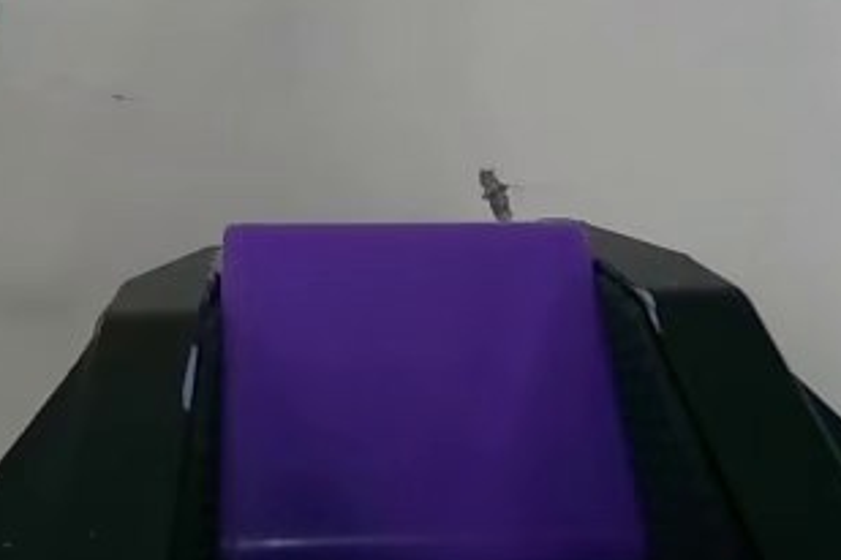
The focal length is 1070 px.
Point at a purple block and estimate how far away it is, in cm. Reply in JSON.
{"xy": [428, 490], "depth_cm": 7.1}
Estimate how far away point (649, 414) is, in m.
0.070
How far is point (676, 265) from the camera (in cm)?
8.2
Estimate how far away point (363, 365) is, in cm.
7.7
